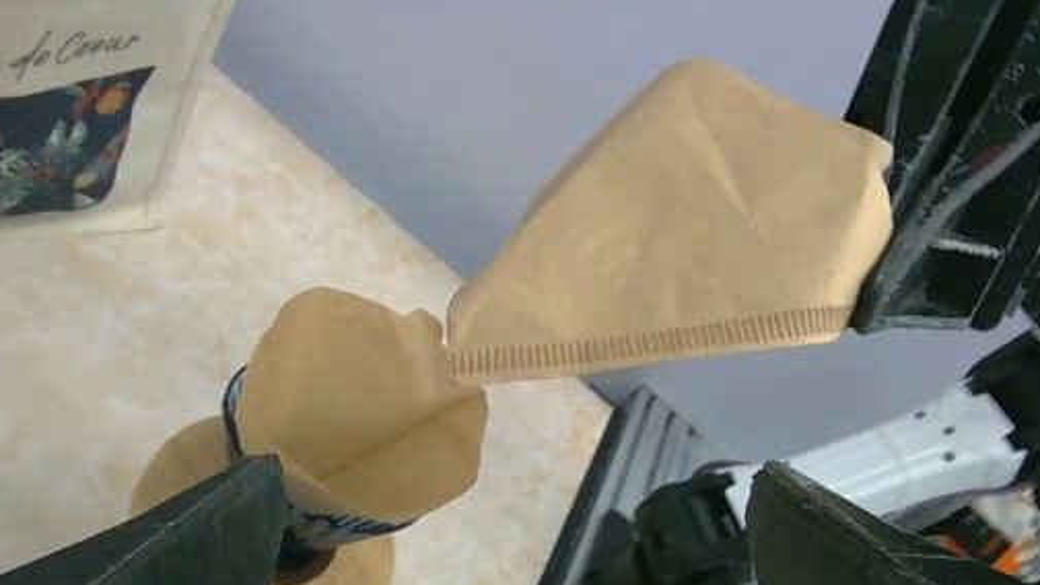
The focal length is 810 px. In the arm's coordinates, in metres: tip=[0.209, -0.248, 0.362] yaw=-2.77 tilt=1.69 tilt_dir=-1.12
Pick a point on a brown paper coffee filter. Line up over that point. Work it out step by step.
Brown paper coffee filter: pixel (721, 221)
Where the gripper would land: below the picture
Offset right in the picture ≈ 0.034 m
Offset up in the picture ≈ 0.068 m
Picture right, in the arm's axes = (cos(yaw), sin(yaw)) = (cos(-2.77), sin(-2.77)) = (-0.932, -0.363)
Picture up, in the arm's axes = (-sin(yaw), cos(yaw)) = (0.363, -0.932)
Move = offset right · picture right + offset up · picture up = 0.034 · (-0.932, -0.363) + 0.068 · (0.363, -0.932) = (-0.007, -0.076) m
Target = tip + move = (0.209, -0.248) + (-0.007, -0.076) = (0.202, -0.324) m
Distance to move = √((-0.007)² + (-0.076)²) = 0.076 m
Already lined up (within 0.02 m)? 0.076 ≥ 0.02, so no
